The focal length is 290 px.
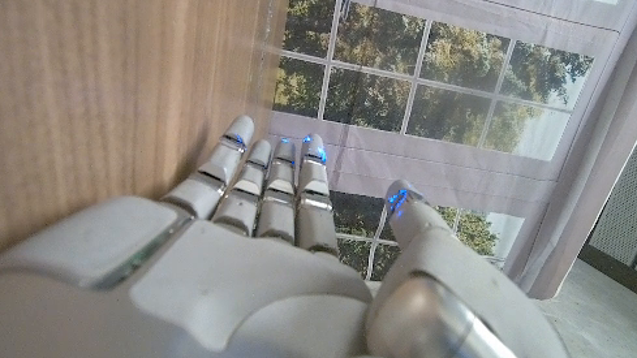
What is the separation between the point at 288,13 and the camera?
58.2cm

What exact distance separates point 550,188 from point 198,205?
89.7 centimetres

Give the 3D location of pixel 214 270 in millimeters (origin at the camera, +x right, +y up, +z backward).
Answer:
(-23, -19, -66)

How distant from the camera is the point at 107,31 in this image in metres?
0.080

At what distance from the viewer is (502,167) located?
71.3 cm

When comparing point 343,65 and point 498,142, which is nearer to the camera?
point 343,65

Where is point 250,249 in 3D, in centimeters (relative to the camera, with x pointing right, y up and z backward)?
(-1.7, -1.6, -7.4)

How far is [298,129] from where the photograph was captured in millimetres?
653

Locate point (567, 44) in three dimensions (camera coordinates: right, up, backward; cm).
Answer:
(55.0, 27.5, -62.8)

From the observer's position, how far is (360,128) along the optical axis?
66.1 centimetres

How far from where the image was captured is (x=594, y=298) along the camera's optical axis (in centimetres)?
103.1

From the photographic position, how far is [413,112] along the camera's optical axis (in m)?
0.658

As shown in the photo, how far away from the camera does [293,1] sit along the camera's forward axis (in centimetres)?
57.6

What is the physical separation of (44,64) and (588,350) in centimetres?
110.8

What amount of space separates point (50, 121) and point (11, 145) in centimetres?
1.0

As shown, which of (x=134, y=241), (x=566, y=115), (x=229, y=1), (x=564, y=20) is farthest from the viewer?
(x=566, y=115)

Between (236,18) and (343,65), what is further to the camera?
(343,65)

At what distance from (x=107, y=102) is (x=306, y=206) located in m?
0.078

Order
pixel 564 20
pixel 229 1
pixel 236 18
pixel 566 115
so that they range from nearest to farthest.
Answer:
pixel 229 1 → pixel 236 18 → pixel 564 20 → pixel 566 115

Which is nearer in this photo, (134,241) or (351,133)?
(134,241)

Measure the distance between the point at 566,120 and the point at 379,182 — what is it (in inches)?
18.24

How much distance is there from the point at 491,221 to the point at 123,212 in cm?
85.8

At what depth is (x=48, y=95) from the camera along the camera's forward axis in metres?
0.066
